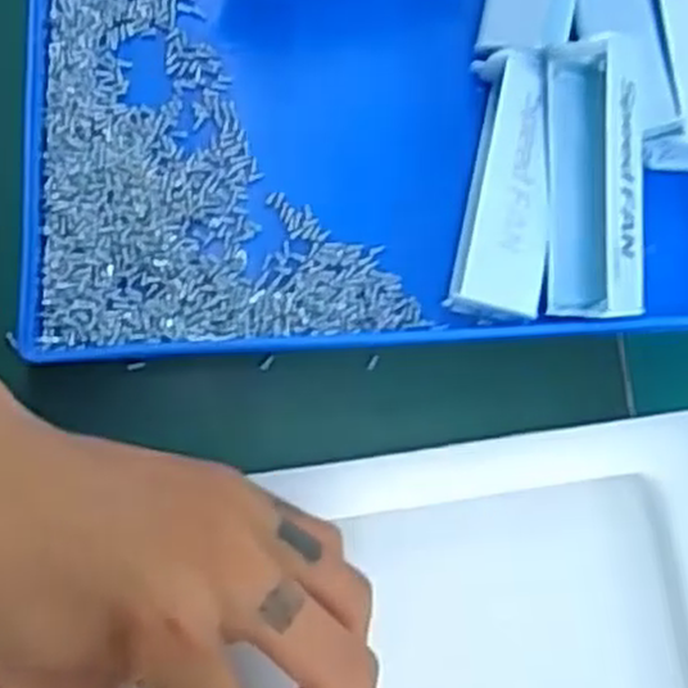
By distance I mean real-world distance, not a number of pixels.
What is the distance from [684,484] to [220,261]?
0.184 metres

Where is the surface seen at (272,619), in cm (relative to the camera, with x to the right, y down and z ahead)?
(-1.8, 7.0, 25.2)

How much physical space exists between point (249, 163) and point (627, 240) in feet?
0.474

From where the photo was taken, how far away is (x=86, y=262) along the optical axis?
1.125 ft

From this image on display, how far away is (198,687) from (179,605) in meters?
0.023

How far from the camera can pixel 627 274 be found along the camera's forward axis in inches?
13.26

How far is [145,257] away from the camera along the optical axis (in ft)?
1.138

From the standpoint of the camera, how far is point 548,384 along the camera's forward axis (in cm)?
38.1

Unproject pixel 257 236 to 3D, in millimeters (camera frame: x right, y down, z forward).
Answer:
(-33, -41, 354)

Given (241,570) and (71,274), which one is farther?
(71,274)

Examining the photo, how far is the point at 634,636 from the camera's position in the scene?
335 millimetres

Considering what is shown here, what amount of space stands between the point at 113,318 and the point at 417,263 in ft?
0.380

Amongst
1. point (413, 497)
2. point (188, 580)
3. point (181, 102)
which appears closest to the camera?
point (188, 580)

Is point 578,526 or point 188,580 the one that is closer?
point 188,580

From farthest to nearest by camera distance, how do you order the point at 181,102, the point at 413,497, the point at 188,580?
1. the point at 181,102
2. the point at 413,497
3. the point at 188,580

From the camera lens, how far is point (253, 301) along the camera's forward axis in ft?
1.142

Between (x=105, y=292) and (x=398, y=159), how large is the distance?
0.125 meters

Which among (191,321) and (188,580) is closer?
(188,580)

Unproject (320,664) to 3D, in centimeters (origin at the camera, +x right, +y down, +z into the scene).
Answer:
(-0.6, 8.4, 25.8)

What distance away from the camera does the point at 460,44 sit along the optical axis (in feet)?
1.232

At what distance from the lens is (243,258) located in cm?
35.2

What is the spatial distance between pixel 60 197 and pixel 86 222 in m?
0.014

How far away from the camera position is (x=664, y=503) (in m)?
0.332
